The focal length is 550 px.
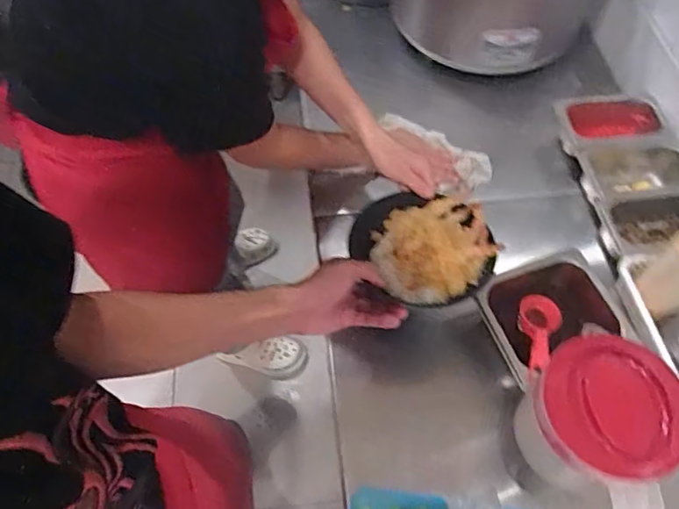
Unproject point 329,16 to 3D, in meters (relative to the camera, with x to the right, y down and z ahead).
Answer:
(-0.022, -0.525, 1.214)

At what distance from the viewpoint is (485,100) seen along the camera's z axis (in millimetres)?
1088

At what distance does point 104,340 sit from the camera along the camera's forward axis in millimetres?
511

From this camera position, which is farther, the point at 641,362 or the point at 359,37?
the point at 359,37

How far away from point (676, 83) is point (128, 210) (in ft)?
3.034

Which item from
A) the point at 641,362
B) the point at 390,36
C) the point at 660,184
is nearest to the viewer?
the point at 641,362

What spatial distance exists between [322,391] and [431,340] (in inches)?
32.13

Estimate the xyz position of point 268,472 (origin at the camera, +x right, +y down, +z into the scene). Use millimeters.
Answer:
(-197, 601, 1517)

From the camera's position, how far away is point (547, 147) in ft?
3.368

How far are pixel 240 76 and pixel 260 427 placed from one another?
1433 millimetres

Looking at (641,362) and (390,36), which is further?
(390,36)

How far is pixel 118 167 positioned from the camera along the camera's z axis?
2.587 ft

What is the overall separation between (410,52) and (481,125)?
23.2cm

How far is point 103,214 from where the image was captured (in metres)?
0.815

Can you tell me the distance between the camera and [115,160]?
0.769 meters

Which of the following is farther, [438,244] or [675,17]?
[675,17]

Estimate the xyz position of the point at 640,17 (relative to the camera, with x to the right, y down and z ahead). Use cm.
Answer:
(53.6, -42.0, 97.9)

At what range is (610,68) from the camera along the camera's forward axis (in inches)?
41.33

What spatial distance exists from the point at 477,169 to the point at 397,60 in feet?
1.204

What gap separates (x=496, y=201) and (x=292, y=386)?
0.915 metres

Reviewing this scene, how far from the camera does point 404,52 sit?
116.8 cm

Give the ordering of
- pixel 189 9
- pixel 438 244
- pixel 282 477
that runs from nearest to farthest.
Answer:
pixel 438 244
pixel 282 477
pixel 189 9

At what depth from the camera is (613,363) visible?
0.551m
